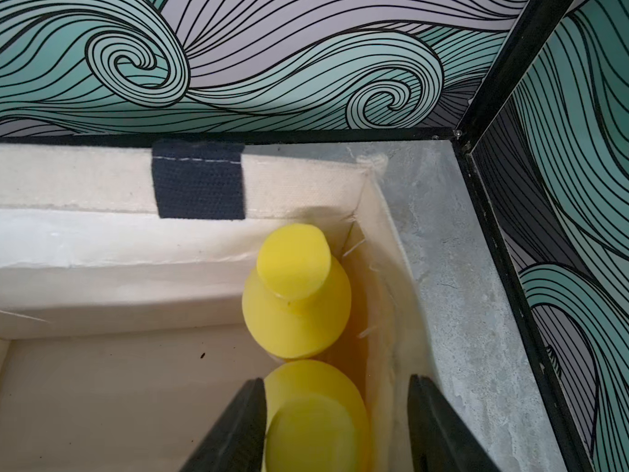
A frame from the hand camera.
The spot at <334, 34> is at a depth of 36.7 centimeters.
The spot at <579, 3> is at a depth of 29.9 centimeters.
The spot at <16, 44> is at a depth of 36.2 centimeters.
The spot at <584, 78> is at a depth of 30.5 centimeters.
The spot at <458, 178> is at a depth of 43.4 centimeters.
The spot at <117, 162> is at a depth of 13.2 centimeters.
